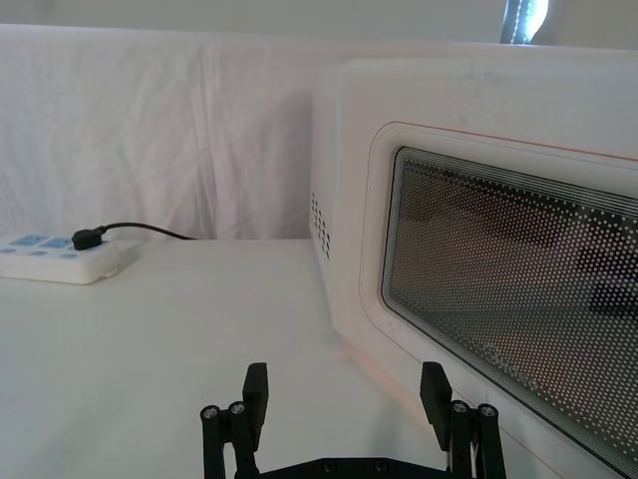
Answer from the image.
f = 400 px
Check: the white power strip at pixel (54, 256) nearer than 25 cm to camera?
A: Yes
B: No
B: No
How distant is the spot at pixel (144, 281) from the spot at pixel (3, 375)?
A: 17.9 cm
B: 4.6 cm
C: 9.0 cm
D: 35.4 cm
A: 17.9 cm
Tell me how far into the scene the spot at pixel (144, 281) sits, measured from the camera.
A: 98.1 cm
B: 49.0 cm
B: 49.0 cm
The spot at pixel (150, 308) is how far from the camera?
A: 22.0 cm
B: 11.2 cm
C: 43.2 cm
C: 43.2 cm
What depth does the camera see the spot at pixel (3, 375) at?
A: 32.8 cm
B: 48.0 cm
C: 15.3 cm
D: 22.4 cm
A: 32.8 cm
the depth at the spot at pixel (41, 34)?
A: 55.7 cm
B: 39.2 cm
C: 79.2 cm
D: 112.6 cm
A: 55.7 cm
Estimate how far from the lens the spot at pixel (152, 446) is.
A: 26.8 cm
B: 9.7 cm
C: 16.1 cm
D: 5.8 cm
A: 26.8 cm
